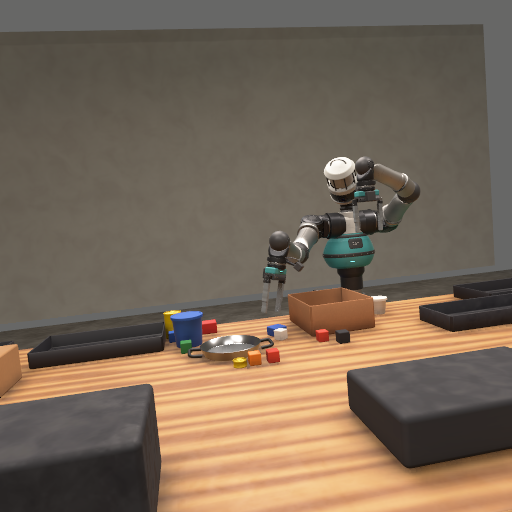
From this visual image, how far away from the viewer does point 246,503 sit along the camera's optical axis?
1.891 ft

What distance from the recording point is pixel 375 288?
6459mm

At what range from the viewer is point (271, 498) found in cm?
58.2

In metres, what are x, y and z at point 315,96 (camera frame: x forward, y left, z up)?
(6.933, -0.968, 2.596)

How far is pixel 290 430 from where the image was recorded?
76.5cm

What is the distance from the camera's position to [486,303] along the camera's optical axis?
147.0cm

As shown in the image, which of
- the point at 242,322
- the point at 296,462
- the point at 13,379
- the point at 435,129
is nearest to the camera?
the point at 296,462

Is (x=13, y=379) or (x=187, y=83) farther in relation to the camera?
(x=187, y=83)

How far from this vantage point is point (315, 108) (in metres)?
6.95

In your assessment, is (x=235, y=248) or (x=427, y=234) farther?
(x=427, y=234)

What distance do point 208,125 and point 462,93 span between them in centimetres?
443.7

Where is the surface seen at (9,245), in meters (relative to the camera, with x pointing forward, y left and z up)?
(6.294, 3.641, 0.155)

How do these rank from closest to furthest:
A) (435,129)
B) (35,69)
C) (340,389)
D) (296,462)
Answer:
(296,462)
(340,389)
(35,69)
(435,129)

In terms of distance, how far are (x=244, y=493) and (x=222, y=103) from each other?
6693mm

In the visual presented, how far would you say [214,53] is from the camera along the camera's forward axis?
662.2cm

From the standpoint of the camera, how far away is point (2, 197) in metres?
6.24

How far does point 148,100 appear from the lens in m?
6.50

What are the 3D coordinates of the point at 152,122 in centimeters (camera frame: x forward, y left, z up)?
(652.9, 158.6, 204.6)

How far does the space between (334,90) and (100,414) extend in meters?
7.20

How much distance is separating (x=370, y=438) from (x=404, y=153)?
7243 millimetres

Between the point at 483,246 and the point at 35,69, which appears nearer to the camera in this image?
the point at 35,69

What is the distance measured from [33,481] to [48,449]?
0.03 metres

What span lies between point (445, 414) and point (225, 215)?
629.5cm
